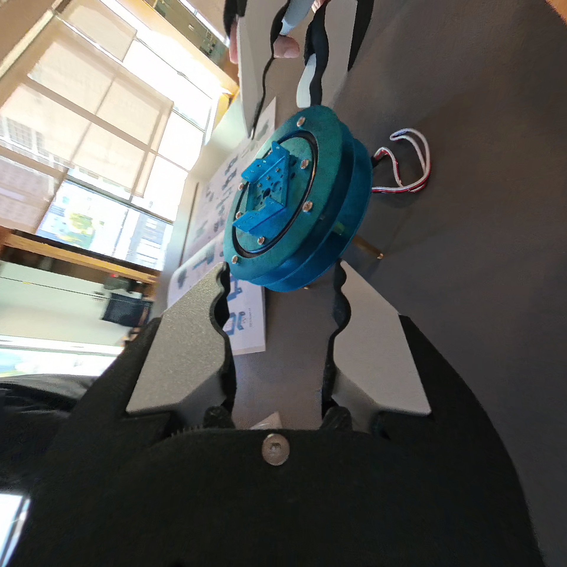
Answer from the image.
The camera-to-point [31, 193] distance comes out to 9.2 feet.
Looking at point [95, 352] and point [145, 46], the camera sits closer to point [95, 352].
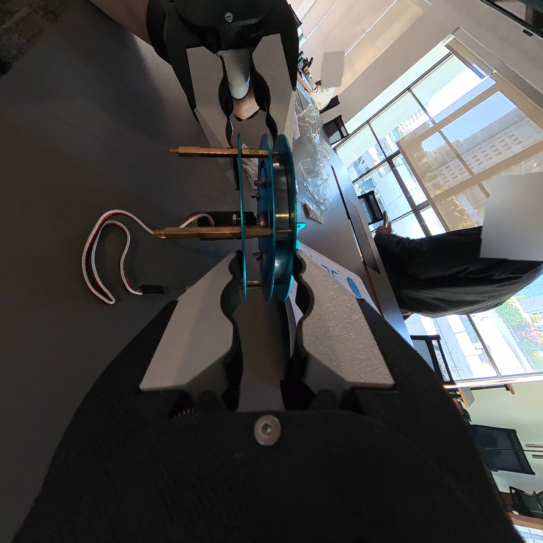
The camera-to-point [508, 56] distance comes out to 9.7 feet.
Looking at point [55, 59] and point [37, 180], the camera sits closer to point [37, 180].
